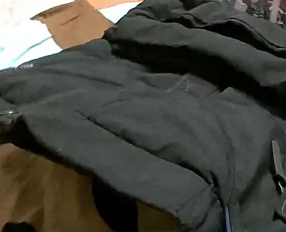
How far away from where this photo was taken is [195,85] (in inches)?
15.05

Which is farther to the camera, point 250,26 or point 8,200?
point 250,26

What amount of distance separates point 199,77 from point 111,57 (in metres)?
0.170

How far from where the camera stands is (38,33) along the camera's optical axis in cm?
59.9

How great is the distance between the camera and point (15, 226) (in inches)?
9.98

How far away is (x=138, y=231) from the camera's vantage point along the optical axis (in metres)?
0.243

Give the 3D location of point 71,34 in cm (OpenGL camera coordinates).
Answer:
(-17.6, 19.0, -59.4)

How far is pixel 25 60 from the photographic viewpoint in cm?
53.3

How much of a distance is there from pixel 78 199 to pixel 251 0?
3.294ft

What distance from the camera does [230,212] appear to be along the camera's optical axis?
0.298 ft

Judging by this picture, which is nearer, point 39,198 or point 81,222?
point 81,222

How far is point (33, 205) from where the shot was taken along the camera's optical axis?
28.0 cm

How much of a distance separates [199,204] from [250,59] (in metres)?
0.326

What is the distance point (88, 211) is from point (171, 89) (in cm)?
20.2

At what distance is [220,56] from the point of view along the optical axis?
37.8 cm

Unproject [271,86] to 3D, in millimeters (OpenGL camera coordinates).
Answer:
(180, 45, -344)

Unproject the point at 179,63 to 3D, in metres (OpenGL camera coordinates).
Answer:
(0.057, 0.087, -0.423)

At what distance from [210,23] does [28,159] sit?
380 millimetres

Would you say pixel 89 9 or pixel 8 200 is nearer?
pixel 8 200

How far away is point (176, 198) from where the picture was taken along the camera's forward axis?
92 mm

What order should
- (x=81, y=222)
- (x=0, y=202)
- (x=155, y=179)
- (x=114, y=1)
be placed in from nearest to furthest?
(x=155, y=179), (x=81, y=222), (x=0, y=202), (x=114, y=1)

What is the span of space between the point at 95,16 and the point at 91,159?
599mm

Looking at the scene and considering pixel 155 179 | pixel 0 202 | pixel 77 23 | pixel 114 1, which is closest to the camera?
pixel 155 179
